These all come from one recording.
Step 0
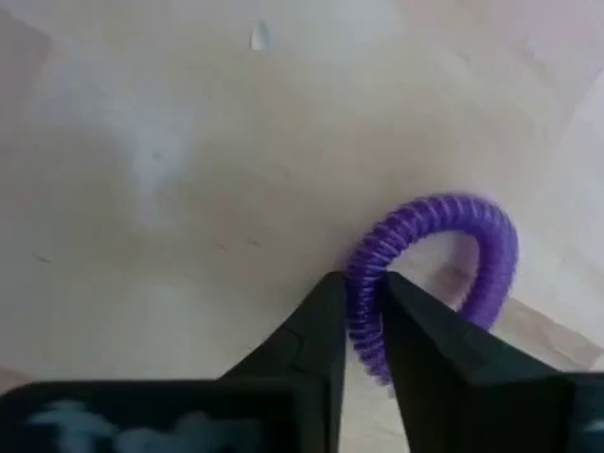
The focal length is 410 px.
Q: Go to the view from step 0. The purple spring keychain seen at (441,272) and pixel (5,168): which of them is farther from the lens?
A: purple spring keychain seen at (441,272)
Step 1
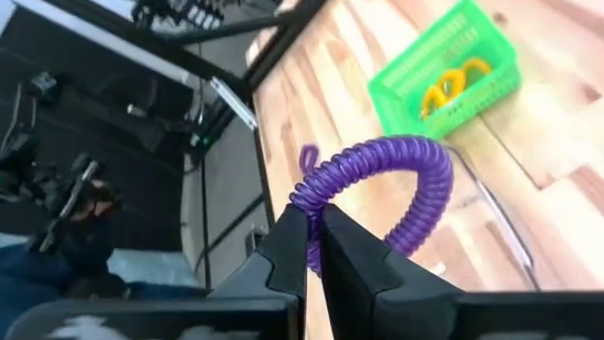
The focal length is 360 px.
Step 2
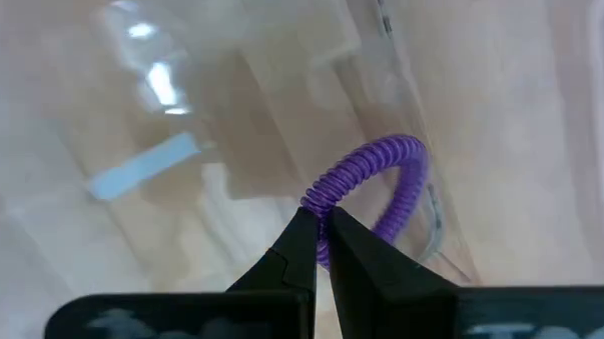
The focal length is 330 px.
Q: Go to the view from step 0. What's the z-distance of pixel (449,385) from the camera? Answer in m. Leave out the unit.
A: 0.06
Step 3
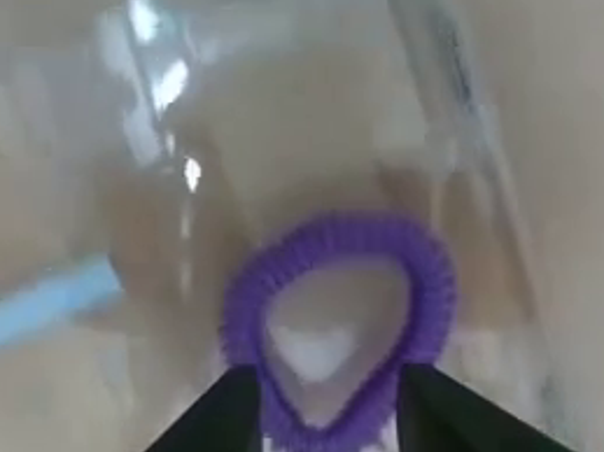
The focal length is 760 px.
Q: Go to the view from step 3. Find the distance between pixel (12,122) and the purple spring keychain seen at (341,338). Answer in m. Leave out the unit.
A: 0.09
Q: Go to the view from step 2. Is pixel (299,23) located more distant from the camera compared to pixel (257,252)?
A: nope
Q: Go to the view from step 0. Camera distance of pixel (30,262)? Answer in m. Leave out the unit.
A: 0.10
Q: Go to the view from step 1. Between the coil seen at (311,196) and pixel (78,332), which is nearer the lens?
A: pixel (78,332)
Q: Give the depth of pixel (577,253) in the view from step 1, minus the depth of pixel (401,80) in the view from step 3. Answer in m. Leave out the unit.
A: 0.14
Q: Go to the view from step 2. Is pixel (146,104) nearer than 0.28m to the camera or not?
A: yep
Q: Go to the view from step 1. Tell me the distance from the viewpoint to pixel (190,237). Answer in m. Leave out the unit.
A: 3.06
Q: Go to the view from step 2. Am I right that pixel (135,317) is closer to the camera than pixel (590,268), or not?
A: yep
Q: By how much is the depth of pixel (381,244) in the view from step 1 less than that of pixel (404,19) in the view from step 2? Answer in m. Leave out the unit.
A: 0.04
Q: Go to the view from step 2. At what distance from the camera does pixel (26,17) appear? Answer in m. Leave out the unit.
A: 0.13
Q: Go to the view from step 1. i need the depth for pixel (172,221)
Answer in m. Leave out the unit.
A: 3.14
